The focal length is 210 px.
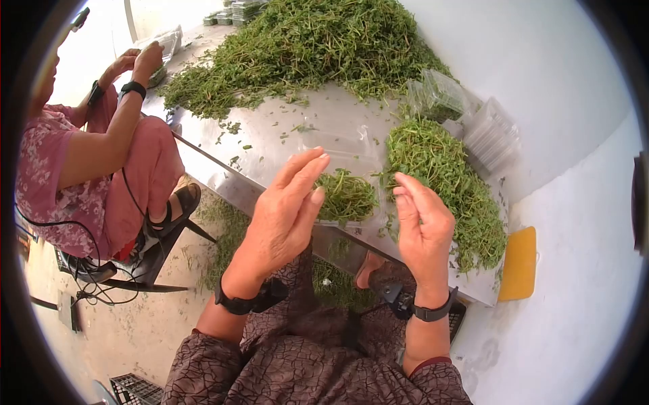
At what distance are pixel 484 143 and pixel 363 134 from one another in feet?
0.92

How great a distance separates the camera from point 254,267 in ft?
0.64

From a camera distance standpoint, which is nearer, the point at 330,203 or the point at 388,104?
the point at 330,203

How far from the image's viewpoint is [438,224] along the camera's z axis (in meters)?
0.20

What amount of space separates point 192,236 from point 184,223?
455 mm

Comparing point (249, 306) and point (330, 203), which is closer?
point (249, 306)

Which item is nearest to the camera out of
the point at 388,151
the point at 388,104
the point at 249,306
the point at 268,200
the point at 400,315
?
the point at 268,200

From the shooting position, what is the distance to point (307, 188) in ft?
0.67

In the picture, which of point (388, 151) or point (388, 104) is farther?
point (388, 104)

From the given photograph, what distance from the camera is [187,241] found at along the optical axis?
930 millimetres

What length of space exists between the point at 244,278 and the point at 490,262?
45.8cm

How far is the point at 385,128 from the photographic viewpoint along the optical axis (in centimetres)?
42.4

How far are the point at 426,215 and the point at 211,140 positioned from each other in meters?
0.37

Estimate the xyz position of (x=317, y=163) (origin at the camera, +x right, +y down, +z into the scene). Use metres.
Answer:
(-0.015, -0.041, 0.214)

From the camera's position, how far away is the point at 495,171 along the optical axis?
0.37 meters

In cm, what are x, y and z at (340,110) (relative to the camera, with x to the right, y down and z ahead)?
(1.8, -20.5, 42.5)

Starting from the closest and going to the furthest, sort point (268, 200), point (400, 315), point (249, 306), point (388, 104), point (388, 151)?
point (268, 200), point (249, 306), point (400, 315), point (388, 151), point (388, 104)

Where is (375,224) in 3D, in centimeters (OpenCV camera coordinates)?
(6.8, 3.4, 32.6)

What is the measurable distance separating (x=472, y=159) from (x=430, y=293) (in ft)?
1.18

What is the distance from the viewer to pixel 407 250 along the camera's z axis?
0.702 feet

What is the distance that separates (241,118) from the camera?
0.35 m

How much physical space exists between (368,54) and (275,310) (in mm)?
680

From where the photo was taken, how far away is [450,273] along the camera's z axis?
0.33 metres
